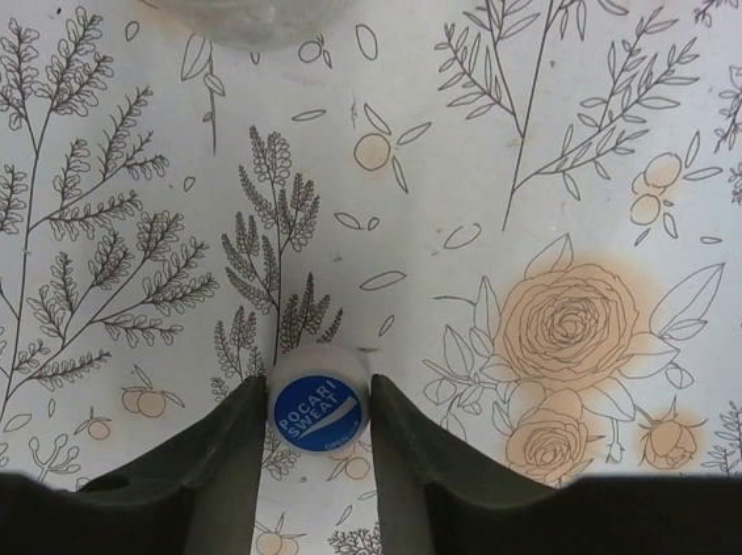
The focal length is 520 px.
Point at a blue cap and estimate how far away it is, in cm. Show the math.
Position in the image: (318, 413)
Opposite edges: (319, 345), (319, 452)
Size in pixels = 452 - 345 = 107 px
True size: about 2.9 cm
Distance from the camera = focal length * true size / size in pixels = 520 * 2.9 / 107 = 14.1 cm
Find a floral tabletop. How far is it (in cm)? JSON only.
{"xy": [585, 146], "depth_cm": 13.3}
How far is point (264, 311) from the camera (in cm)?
14.9
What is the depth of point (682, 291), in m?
0.147
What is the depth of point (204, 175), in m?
0.135
